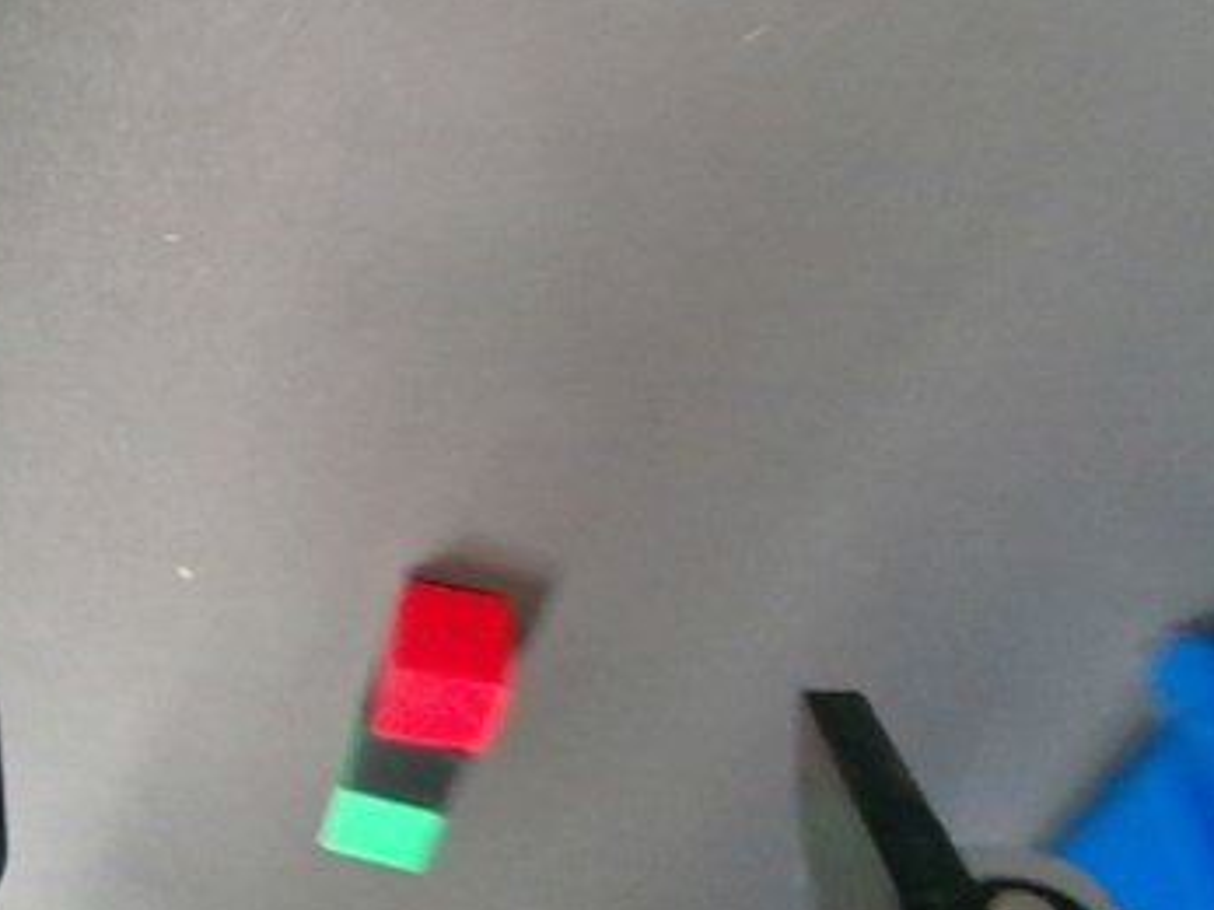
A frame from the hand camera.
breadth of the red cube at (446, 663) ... 0.038 meters.
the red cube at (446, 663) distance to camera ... 0.397 meters.
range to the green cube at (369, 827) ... 0.471 meters.
